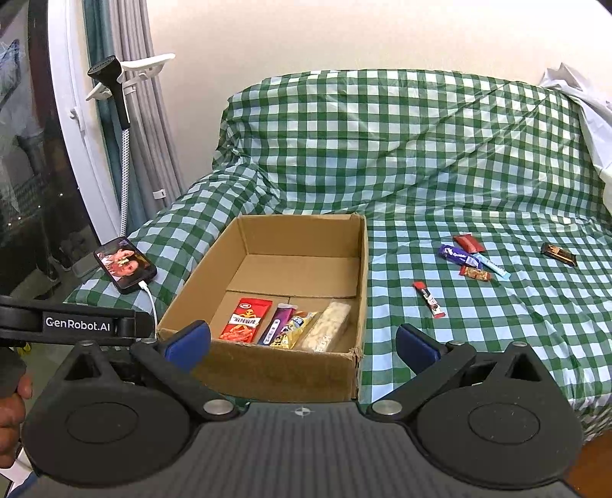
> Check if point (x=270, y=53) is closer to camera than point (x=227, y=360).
No.
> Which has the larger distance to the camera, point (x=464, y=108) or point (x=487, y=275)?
point (x=464, y=108)
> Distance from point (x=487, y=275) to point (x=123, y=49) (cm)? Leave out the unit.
136.9
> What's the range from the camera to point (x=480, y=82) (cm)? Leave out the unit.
61.6
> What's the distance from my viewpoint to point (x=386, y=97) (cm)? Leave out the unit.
70.6
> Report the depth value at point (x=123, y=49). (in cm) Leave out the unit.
70.6
